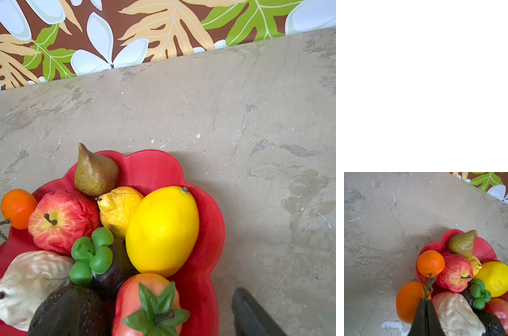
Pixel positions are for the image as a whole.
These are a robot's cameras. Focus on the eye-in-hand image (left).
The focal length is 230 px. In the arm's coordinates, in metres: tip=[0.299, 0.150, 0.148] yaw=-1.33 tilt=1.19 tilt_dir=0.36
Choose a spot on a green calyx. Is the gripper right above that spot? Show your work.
Green calyx: at (146, 318)
Spot straight below the gripper: (191, 335)
Error right in the picture ≈ -0.026 m
Error up in the picture ≈ 0.008 m
Picture right, in the arm's axes = (cos(yaw), sin(yaw)) = (cos(-1.33), sin(-1.33)) = (0.238, -0.971)
Picture up, in the arm's axes = (-sin(yaw), cos(yaw)) = (0.971, 0.238)
Move = error right · picture right + error up · picture up = -0.026 · (0.238, -0.971) + 0.008 · (0.971, 0.238) = (0.002, 0.027) m
New position = tip + move = (0.299, 0.150) + (0.002, 0.027) = (0.301, 0.177) m
Length of the move = √(0.002² + 0.027²) = 0.027 m
Lined up (within 0.02 m)? 0.027 ≥ 0.02, so no
